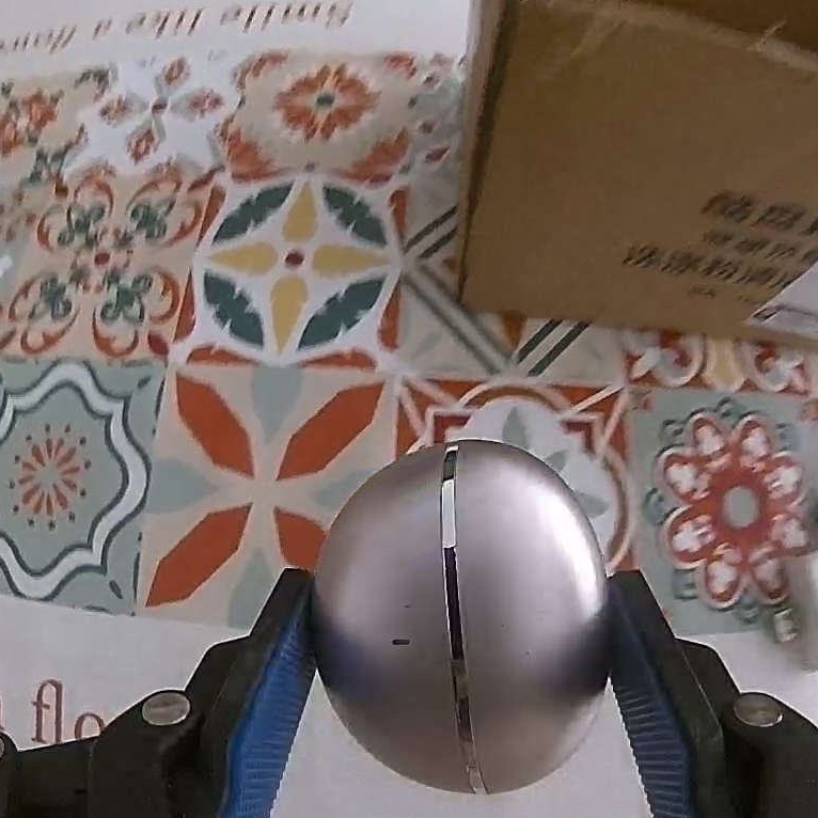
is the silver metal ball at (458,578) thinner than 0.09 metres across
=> yes
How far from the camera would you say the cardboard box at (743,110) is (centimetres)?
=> 14.2 centimetres
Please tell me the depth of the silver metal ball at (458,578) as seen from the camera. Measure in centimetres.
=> 9.7 centimetres
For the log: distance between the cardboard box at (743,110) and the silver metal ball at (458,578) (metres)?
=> 0.132 metres
